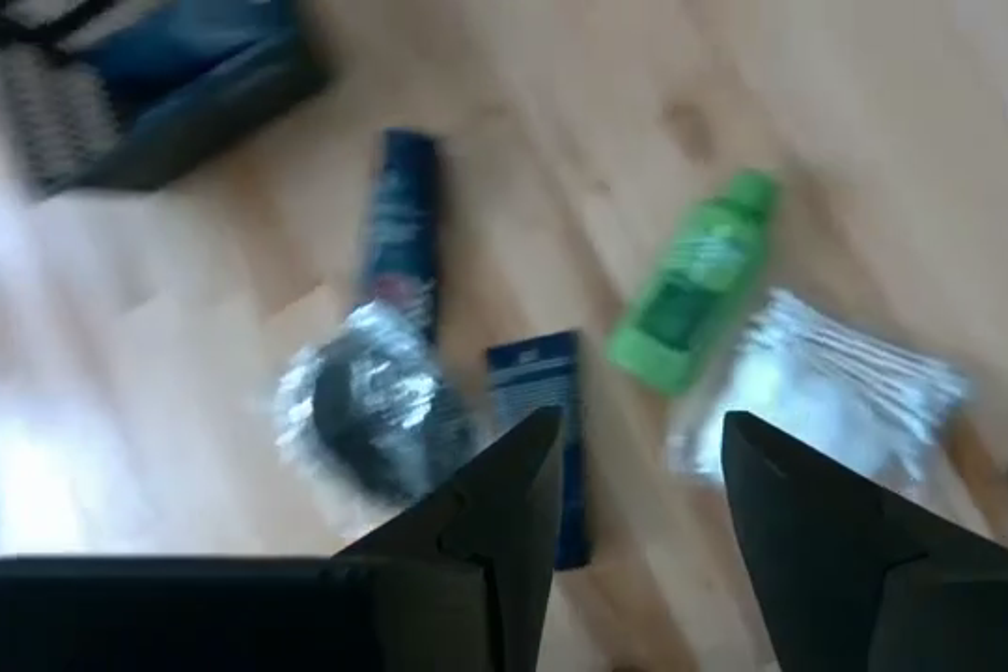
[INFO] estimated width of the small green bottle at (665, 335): 36mm
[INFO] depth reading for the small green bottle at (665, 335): 249mm
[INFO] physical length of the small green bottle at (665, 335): 100mm
